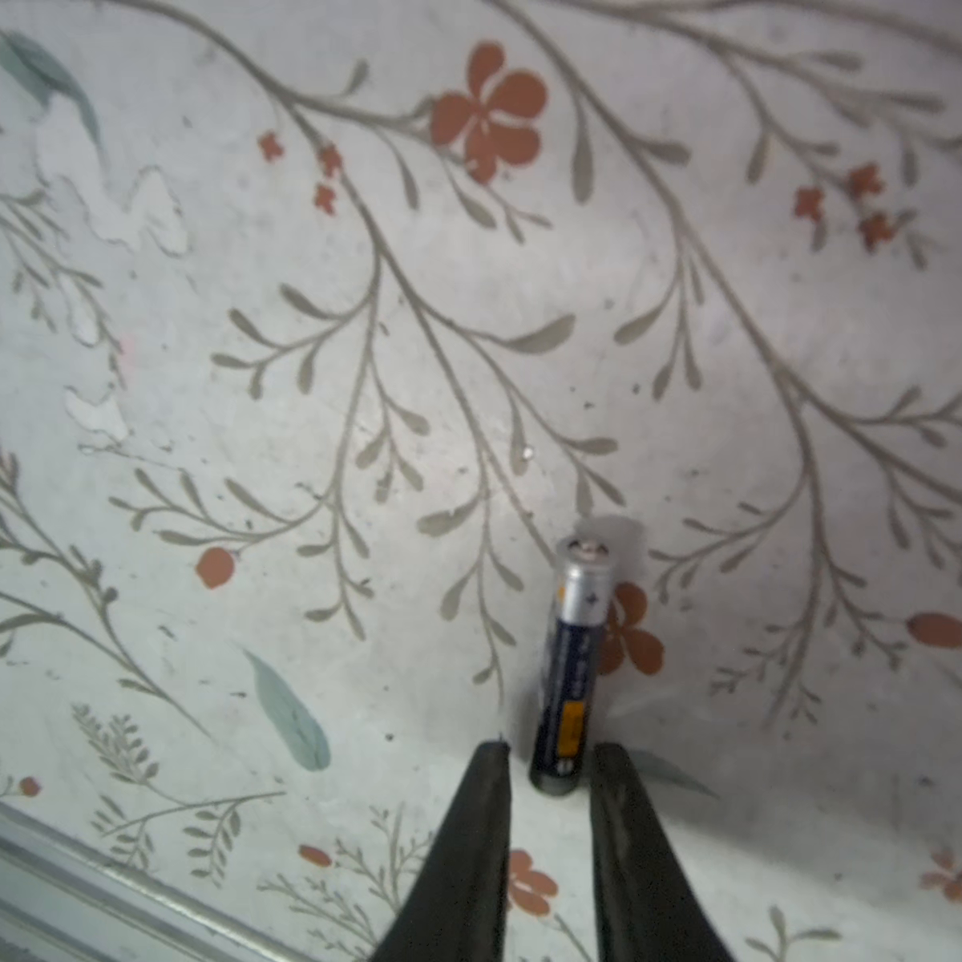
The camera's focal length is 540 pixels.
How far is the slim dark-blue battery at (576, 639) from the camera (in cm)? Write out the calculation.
Real span ≈ 4.5 cm
Opposite edges: (555, 796), (591, 539)
Span in pixels = √((591 - 555)² + (796 - 539)²) = 260 px
Depth = focal length × real span / span in pixels = 540 × 4.5 / 260 = 9.3 cm
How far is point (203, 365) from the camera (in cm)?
9.3
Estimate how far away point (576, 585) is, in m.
0.084
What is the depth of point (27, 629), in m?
0.125
